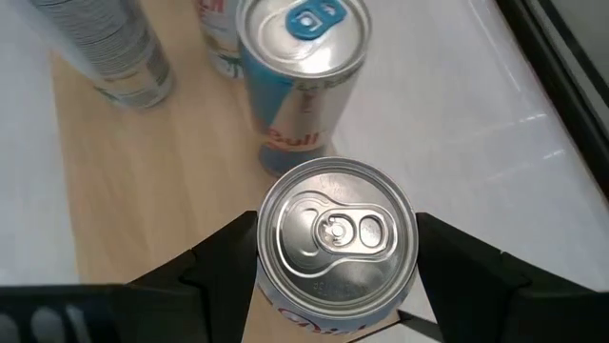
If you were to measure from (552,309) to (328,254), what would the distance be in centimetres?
5.9

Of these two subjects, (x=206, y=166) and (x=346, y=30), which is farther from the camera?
(x=206, y=166)

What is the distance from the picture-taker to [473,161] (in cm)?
31.7

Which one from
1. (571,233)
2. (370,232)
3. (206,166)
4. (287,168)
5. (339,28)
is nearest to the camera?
(370,232)

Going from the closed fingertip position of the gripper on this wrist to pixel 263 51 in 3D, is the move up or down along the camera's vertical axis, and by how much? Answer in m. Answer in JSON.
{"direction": "up", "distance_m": 0.065}

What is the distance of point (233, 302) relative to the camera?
78mm

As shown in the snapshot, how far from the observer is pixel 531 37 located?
0.373 m

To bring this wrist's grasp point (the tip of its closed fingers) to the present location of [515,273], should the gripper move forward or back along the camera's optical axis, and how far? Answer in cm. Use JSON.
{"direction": "back", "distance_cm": 4.5}

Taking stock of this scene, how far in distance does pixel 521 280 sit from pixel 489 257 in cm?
1.1

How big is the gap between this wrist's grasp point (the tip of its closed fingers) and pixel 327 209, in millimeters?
9

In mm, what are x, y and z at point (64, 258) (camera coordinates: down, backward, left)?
(67, -241, 194)

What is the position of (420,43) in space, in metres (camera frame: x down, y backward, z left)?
(-0.152, -0.358, -0.130)

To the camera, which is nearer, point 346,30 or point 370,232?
point 370,232

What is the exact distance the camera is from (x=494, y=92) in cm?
34.7

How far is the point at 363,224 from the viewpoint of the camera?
0.336ft

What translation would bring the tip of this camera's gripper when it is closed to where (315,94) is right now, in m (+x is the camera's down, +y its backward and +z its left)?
(-0.050, -0.015, 0.008)

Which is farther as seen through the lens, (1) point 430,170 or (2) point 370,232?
(1) point 430,170

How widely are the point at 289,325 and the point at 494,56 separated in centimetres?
37.1

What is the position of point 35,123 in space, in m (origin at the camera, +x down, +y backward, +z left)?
(-0.045, -0.273, 0.245)

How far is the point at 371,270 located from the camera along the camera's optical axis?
0.098 m

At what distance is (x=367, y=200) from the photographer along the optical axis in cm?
10.5

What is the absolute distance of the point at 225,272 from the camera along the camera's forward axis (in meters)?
0.071

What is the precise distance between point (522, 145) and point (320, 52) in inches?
12.14

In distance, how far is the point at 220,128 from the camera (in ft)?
0.807

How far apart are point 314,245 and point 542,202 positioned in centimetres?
31.5

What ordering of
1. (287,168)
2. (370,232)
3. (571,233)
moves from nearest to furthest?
(370,232) → (287,168) → (571,233)

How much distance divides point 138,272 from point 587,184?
1.407 ft
